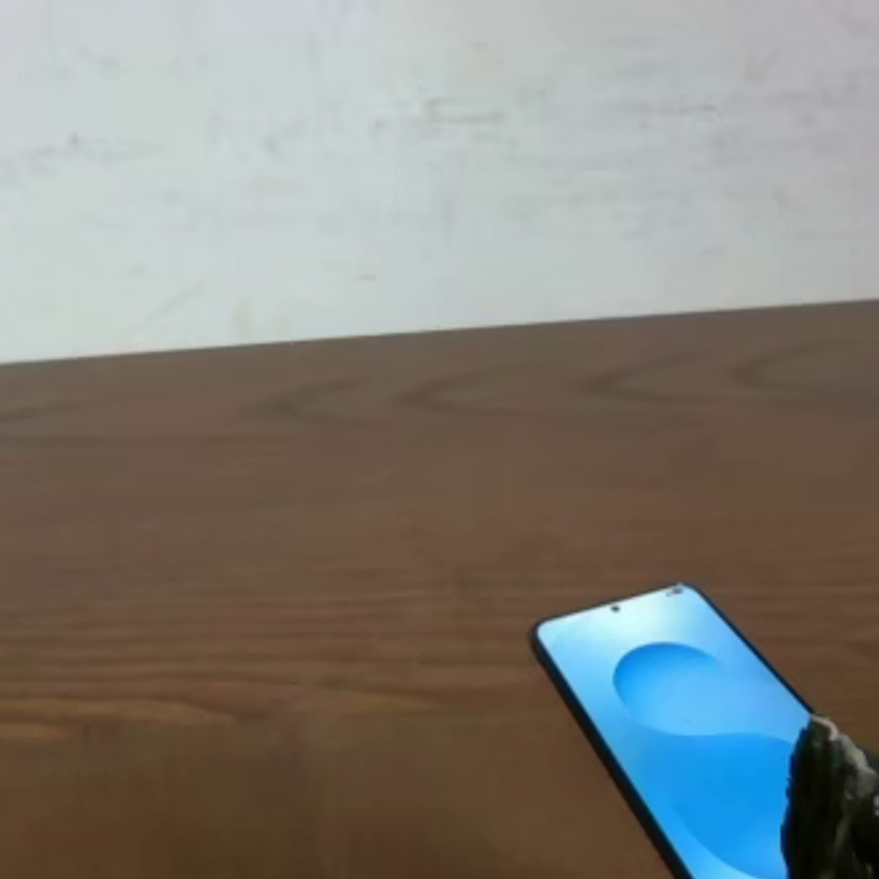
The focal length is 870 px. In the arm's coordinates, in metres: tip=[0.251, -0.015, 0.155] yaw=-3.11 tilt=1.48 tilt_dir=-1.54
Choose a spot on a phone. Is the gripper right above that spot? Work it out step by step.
Phone: pixel (691, 715)
Where the gripper would land: below the picture
Offset right in the picture ≈ 0.101 m
Offset up in the picture ≈ 0.153 m
Picture right, in the arm's axes = (cos(yaw), sin(yaw)) = (cos(-3.11), sin(-3.11)) = (-1.000, -0.032)
Picture up, in the arm's axes = (-sin(yaw), cos(yaw)) = (0.032, -1.000)
Move = offset right · picture right + offset up · picture up = 0.101 · (-1.000, -0.032) + 0.153 · (0.032, -1.000) = (-0.096, -0.156) m
Target = tip + move = (0.251, -0.015) + (-0.096, -0.156) = (0.155, -0.171) m
Distance to move = √((-0.096)² + (-0.156)²) = 0.183 m
Lined up (within 0.02 m)? 0.183 ≥ 0.02, so no
